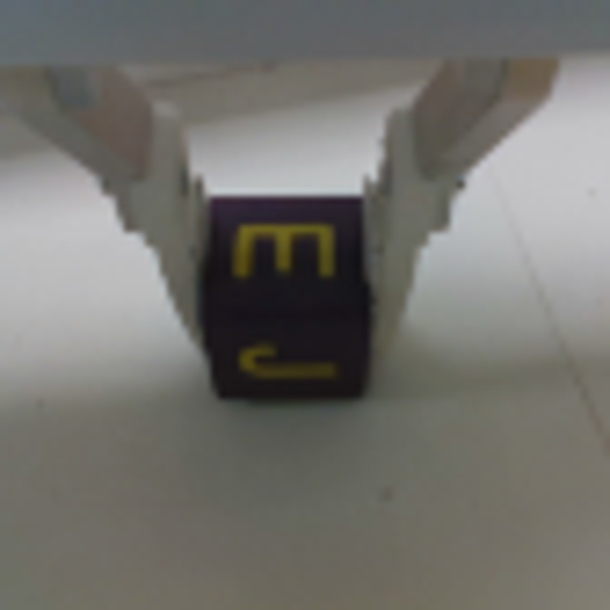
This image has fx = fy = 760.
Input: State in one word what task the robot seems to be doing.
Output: Grasping
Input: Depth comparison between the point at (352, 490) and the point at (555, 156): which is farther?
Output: The point at (555, 156).
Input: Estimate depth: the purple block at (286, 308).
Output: About 16.3 centimetres.
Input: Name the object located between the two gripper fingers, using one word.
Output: Cube
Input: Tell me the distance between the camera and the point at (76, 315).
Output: About 19.4 centimetres.
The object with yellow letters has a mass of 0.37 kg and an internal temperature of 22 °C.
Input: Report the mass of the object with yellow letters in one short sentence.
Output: Its mass is 0.37 kg.
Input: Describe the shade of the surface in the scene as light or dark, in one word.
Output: Light
